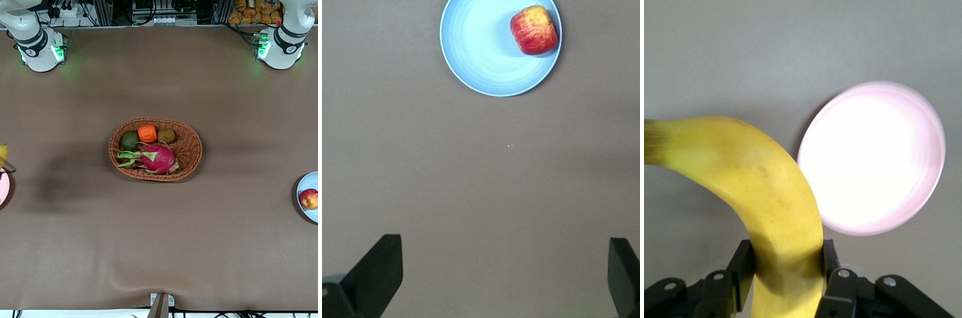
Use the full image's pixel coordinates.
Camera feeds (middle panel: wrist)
Relative to the jaws, the side-to-side position of the apple at <534, 29> is 1.9 cm to the right.
To be level with the apple at <534, 29>, the gripper must still advance 36.5 cm.
